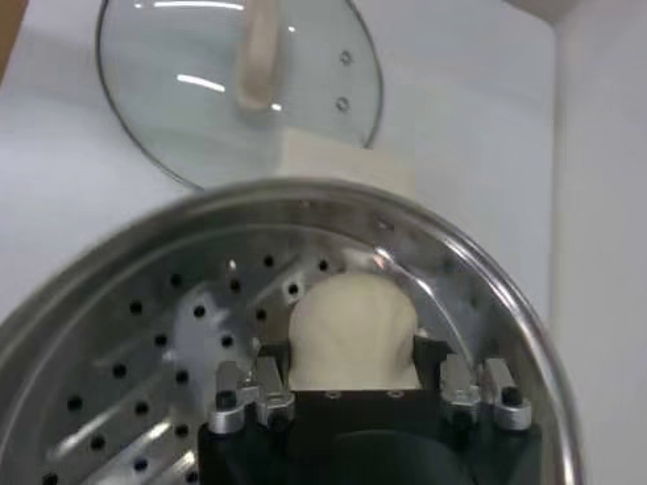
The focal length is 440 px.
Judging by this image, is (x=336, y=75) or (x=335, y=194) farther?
(x=336, y=75)

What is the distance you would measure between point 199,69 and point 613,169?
0.468m

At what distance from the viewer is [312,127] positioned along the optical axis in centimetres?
45.6

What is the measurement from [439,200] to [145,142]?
12.16 inches

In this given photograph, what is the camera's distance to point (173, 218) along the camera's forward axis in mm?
197

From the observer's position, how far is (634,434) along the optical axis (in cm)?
40.3

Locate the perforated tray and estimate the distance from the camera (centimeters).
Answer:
[135, 369], 23.0 centimeters

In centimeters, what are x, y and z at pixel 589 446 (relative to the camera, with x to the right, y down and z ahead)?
(27.8, 21.2, 43.8)

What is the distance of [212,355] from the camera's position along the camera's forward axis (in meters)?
0.244

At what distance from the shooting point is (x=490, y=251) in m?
0.498

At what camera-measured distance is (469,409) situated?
0.487ft

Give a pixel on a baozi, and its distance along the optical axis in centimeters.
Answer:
(352,330), 22.2 centimeters

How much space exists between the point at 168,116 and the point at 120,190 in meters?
0.083

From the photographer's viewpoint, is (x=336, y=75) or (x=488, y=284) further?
(x=336, y=75)

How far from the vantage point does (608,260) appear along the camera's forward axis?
18.55 inches

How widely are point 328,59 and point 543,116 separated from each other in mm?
298

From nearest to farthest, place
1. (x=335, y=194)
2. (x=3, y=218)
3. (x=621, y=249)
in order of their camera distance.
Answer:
(x=335, y=194)
(x=3, y=218)
(x=621, y=249)

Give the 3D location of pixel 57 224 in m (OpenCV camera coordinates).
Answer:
(-0.224, -0.015, 0.368)

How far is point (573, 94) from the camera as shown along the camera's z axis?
0.568m
